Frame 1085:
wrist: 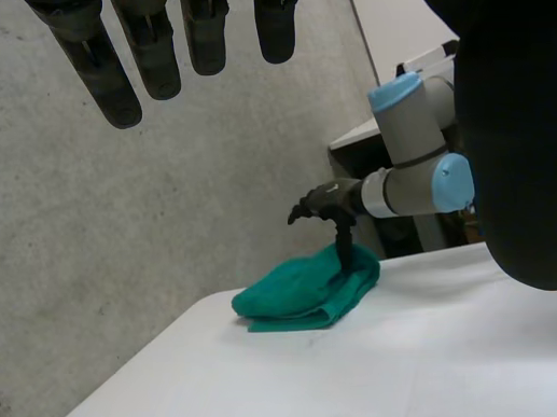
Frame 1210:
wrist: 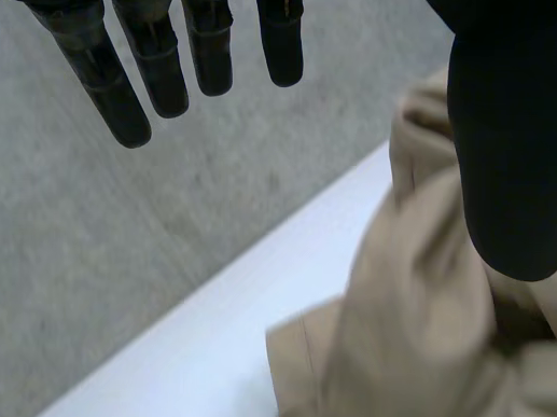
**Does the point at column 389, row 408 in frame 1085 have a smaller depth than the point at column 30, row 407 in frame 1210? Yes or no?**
Yes

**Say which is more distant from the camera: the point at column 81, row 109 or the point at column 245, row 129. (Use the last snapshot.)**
The point at column 245, row 129

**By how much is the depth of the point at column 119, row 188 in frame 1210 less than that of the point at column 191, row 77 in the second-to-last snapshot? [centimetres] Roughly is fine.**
48 cm

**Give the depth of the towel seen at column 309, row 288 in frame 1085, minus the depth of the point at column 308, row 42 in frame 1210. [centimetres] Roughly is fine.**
-21 cm

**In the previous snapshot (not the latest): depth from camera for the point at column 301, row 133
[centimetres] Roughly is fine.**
159 cm

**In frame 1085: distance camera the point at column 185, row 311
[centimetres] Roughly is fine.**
91 cm

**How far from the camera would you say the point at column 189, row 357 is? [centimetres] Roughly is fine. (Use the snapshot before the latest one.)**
68 cm

